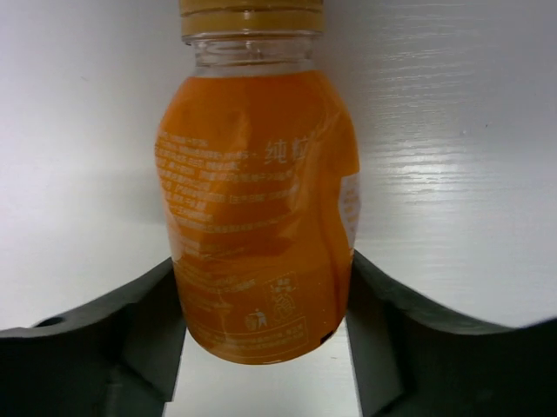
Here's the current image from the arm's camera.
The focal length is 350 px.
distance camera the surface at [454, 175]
About 5.5 in.
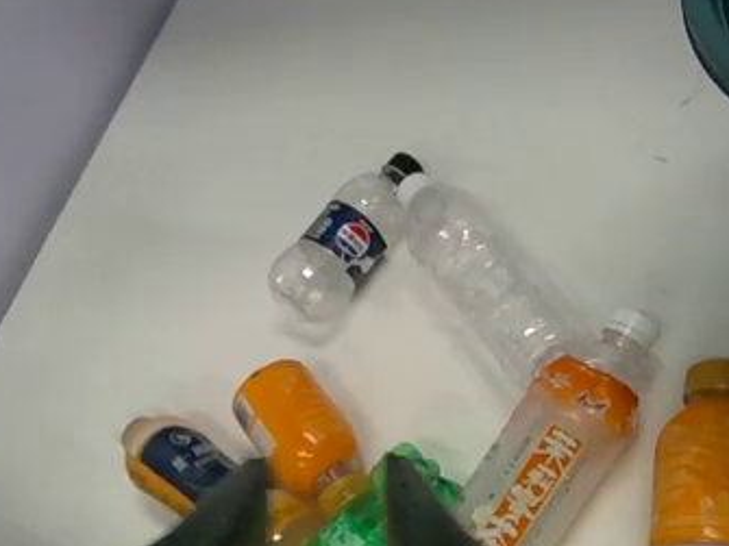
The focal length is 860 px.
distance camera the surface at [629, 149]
About 24.8 in.
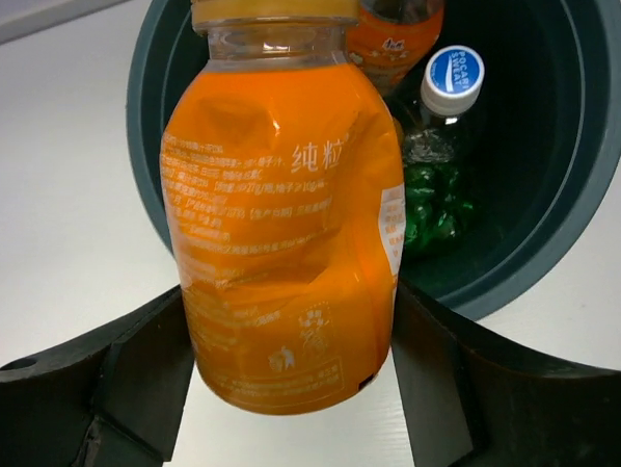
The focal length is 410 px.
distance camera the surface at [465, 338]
About 3.4 in.
